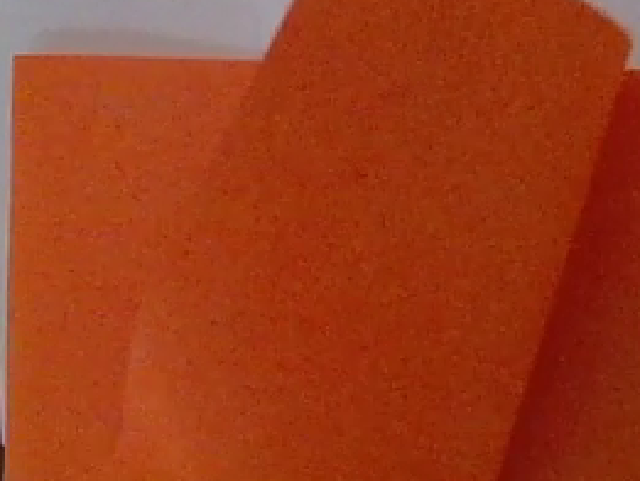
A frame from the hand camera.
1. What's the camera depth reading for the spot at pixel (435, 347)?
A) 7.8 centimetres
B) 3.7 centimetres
A
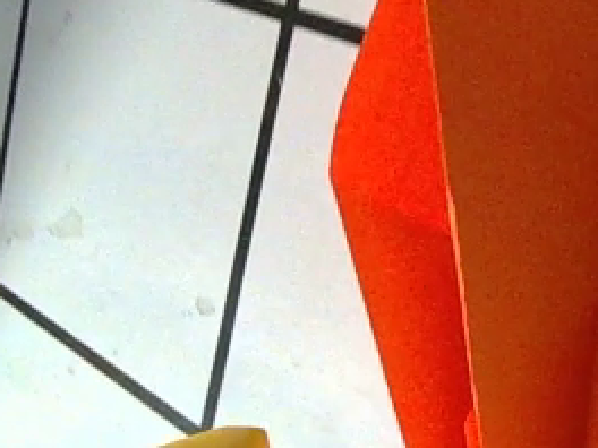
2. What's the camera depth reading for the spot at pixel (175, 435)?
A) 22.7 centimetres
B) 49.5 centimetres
A
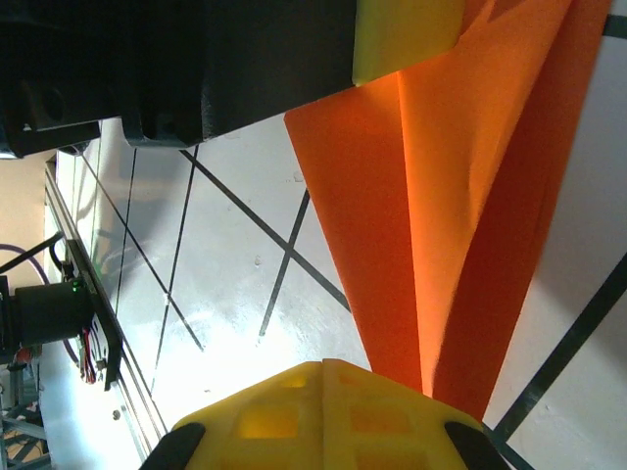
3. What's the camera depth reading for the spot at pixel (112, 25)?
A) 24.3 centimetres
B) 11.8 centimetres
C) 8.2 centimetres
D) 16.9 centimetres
C
